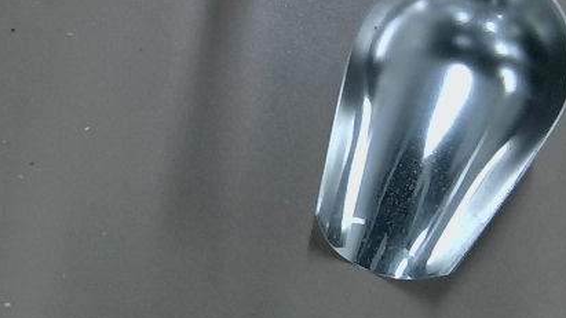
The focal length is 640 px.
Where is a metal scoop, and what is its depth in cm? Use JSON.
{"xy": [455, 87], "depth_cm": 29.7}
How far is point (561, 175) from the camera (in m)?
0.32
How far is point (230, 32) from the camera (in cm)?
33.3
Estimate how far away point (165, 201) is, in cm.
32.2
